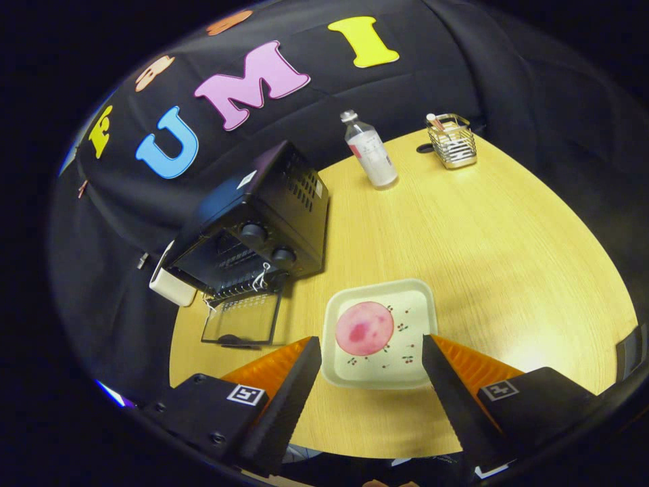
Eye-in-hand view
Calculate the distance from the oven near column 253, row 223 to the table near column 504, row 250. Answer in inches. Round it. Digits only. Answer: 13
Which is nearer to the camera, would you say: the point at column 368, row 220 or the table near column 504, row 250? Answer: table near column 504, row 250
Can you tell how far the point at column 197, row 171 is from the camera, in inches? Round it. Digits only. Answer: 30
